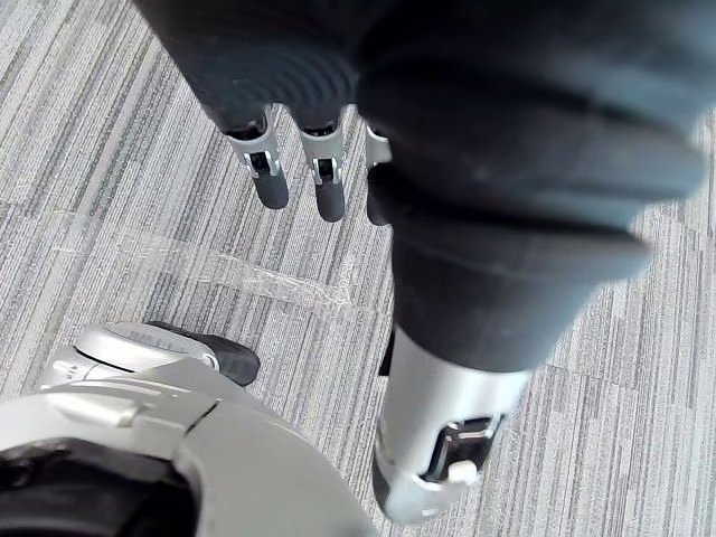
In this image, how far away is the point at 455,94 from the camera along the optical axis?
0.050m

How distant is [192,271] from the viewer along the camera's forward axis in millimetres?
540

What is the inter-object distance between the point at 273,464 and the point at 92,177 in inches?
22.62

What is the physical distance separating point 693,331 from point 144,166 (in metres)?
1.357

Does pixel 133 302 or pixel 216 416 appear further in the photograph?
pixel 133 302

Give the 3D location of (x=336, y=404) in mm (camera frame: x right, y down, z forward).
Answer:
(-57, 219, 591)

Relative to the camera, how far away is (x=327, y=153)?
158mm

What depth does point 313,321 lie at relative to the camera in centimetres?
59.3

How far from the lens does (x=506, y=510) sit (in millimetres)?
674

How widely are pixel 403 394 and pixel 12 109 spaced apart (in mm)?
709

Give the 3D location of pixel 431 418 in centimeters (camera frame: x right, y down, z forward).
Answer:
(1.6, 3.7, 9.0)

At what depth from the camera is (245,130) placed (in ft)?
0.399

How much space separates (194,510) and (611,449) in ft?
3.205

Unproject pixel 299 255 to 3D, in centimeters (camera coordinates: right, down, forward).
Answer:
(-12.3, -4.0, 59.6)

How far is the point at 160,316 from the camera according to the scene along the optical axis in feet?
1.709

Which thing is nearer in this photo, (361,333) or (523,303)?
(523,303)

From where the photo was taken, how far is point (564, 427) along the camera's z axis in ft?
2.456

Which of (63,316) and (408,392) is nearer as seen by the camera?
(408,392)

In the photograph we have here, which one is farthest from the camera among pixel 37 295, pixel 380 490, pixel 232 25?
pixel 37 295

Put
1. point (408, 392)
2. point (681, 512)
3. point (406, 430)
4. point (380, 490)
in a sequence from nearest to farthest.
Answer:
point (408, 392), point (406, 430), point (380, 490), point (681, 512)

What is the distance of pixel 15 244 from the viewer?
470 mm

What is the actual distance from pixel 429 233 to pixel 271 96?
0.054 metres

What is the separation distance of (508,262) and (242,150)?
122 millimetres
